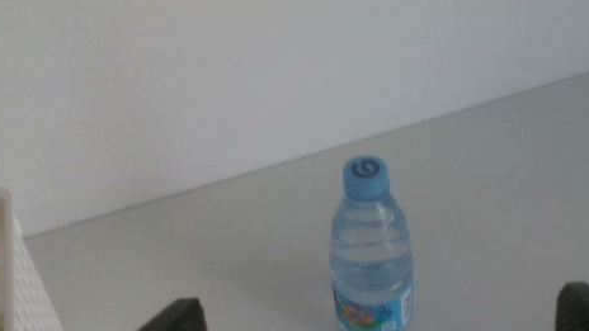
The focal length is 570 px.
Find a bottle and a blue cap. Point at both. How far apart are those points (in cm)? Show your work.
Bottle: at (371, 247), depth: about 41.7 cm
Blue cap: at (364, 169), depth: about 39.9 cm
Gap in the image plane: about 5.7 cm
Depth gap = 41.7 - 39.9 = 1.8 cm
Straight-line distance = sqrt(gap in the image plane^2 + depth gap^2) = sqrt(5.7^2 + 1.8^2) = 6.0 cm
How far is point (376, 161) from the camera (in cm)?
40.2
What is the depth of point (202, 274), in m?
0.539
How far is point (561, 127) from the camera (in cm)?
68.4
